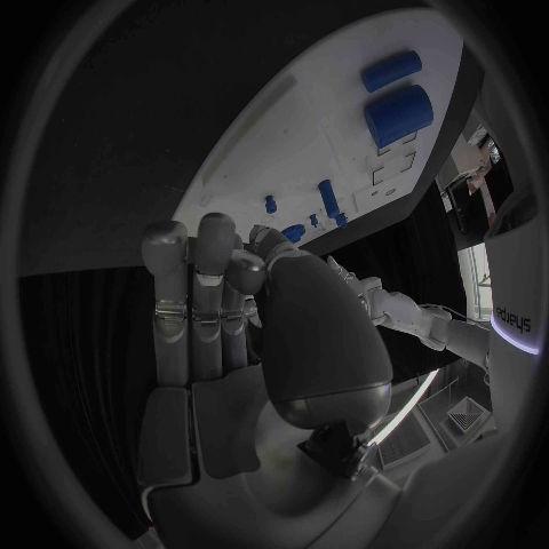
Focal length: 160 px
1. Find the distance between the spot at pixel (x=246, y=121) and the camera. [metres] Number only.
0.092
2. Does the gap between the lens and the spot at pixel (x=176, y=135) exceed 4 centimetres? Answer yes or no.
Yes
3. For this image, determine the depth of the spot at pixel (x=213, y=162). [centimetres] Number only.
11.6
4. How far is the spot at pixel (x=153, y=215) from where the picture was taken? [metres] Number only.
0.154
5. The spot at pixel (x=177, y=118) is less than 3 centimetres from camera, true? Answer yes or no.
No
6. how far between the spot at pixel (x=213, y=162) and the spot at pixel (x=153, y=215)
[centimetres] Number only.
10.6
